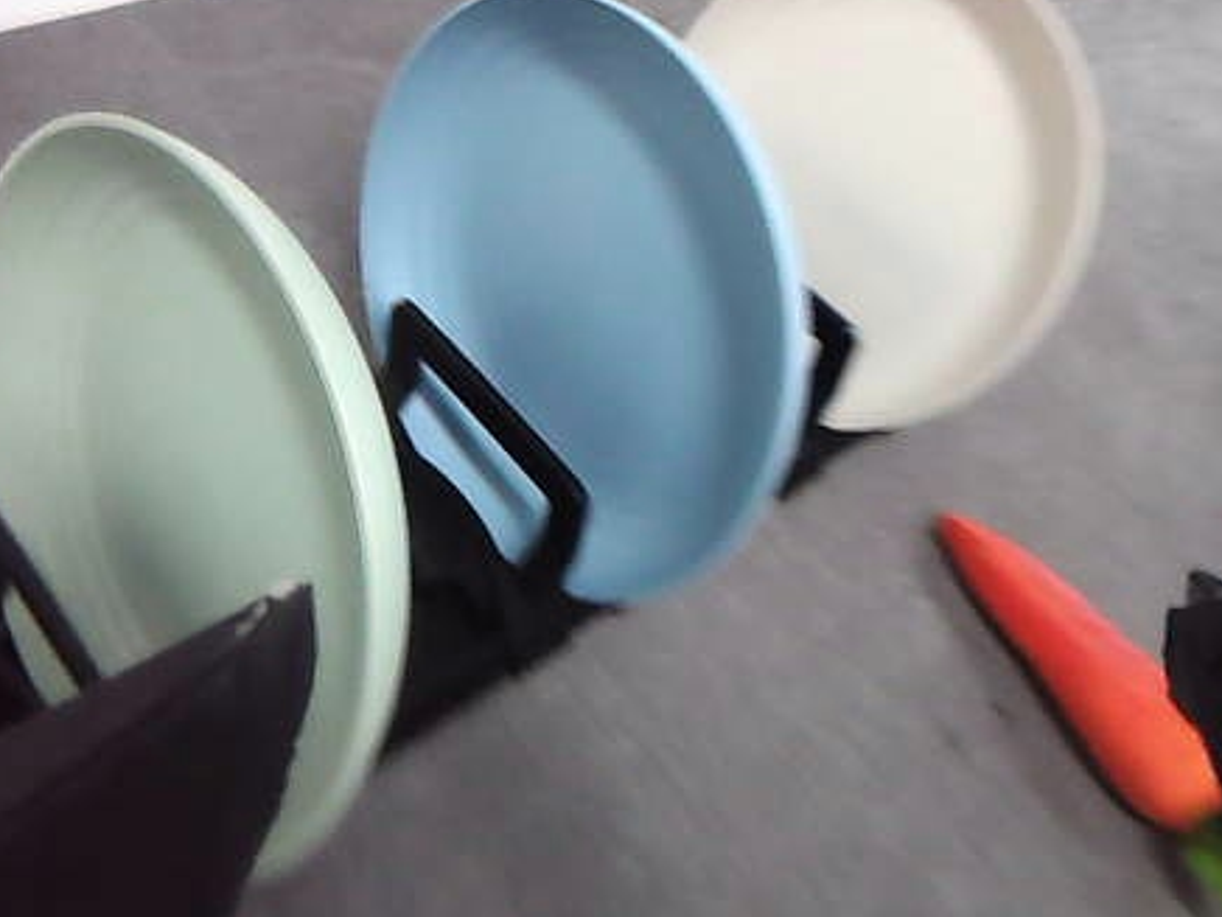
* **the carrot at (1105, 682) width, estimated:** 1.3 in
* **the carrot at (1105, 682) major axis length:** 5.0 in
